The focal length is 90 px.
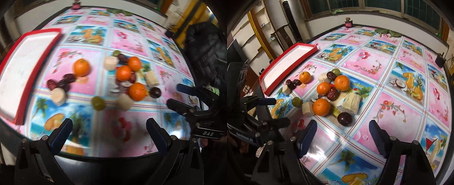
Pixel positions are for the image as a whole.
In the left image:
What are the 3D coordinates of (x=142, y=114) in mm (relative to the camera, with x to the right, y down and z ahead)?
(69, 44, 171)

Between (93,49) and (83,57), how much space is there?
0.130ft

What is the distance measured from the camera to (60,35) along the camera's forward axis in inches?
7.76

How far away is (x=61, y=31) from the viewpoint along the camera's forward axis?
196mm

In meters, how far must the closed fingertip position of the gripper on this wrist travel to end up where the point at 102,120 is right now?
0.03

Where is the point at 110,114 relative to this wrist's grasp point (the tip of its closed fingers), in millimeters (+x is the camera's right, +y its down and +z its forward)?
(3, 6, 29)

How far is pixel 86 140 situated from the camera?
133 millimetres

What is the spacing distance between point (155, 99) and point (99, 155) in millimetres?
172

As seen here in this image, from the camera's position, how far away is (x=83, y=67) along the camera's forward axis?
156 millimetres

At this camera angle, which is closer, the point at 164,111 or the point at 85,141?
the point at 85,141

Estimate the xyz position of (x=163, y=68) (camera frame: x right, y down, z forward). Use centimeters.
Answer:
(18.2, -8.3, 24.5)

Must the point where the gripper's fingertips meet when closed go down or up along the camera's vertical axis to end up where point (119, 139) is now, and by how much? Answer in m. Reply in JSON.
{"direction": "down", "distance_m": 0.049}

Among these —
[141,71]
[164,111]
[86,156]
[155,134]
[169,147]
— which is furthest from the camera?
[141,71]

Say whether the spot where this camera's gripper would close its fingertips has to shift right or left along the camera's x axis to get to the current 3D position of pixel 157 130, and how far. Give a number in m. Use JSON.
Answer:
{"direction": "right", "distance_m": 0.050}

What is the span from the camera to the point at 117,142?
5.57 inches

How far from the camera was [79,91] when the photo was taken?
0.17 metres

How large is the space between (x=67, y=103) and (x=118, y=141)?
118 millimetres

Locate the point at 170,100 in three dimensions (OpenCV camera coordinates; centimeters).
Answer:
(9.9, 1.2, 11.7)

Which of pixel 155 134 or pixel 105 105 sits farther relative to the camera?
pixel 105 105

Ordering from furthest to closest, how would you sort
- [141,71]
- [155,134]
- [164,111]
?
[141,71] > [164,111] > [155,134]

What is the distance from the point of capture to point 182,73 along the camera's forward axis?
271 mm

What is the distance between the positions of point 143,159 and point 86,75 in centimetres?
21.6

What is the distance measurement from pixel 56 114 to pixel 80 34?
0.26 metres

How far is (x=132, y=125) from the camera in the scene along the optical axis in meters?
0.16

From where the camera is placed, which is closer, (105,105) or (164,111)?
(105,105)

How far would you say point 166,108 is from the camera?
0.620 ft

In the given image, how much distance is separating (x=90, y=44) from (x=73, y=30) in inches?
4.72
